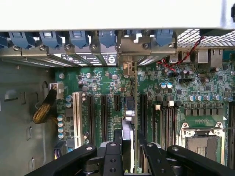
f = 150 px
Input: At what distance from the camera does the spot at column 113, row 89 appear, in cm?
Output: 22.6cm
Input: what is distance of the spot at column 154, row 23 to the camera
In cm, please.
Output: 7.2cm
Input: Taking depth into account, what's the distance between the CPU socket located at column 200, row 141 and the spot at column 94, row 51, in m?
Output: 0.221m
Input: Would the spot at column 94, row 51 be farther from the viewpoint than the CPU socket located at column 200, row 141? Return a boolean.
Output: false
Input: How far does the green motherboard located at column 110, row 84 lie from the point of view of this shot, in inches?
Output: 8.9in
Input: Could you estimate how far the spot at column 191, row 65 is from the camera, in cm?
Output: 22.3cm
